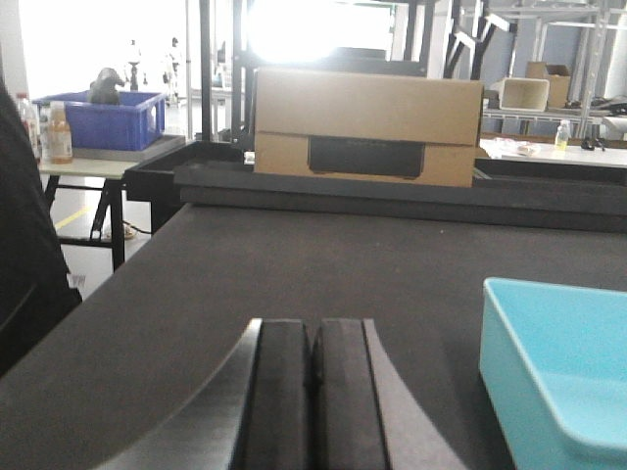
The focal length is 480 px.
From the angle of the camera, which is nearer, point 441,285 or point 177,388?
point 177,388

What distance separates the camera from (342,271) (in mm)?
770

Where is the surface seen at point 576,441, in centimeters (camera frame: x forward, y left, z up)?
(28.3, -16.2, -13.4)

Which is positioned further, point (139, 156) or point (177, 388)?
point (139, 156)

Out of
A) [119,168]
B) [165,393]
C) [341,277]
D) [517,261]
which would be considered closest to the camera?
[165,393]

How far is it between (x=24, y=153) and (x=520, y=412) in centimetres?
104.5

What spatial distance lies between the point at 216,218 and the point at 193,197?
12.4 cm

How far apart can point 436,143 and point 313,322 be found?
0.611 metres

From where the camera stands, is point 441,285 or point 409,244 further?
point 409,244

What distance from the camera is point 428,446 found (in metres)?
0.077

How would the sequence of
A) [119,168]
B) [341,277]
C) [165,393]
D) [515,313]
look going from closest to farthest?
[165,393]
[515,313]
[341,277]
[119,168]

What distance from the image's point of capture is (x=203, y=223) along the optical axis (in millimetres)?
983

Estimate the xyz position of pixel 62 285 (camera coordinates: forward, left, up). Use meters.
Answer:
(1.070, 0.516, -0.162)

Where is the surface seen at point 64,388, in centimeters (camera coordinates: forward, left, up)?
(47.4, 22.6, -17.1)

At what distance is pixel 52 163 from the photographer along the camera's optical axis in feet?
5.566

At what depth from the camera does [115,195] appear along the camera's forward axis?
1.745m

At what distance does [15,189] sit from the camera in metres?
1.000

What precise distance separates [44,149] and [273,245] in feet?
3.952

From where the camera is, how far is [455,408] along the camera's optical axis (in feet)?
1.522

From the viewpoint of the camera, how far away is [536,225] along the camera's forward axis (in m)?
1.062

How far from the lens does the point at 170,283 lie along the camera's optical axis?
705mm

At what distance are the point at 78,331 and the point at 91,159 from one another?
139.0 centimetres

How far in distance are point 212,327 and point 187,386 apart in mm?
115
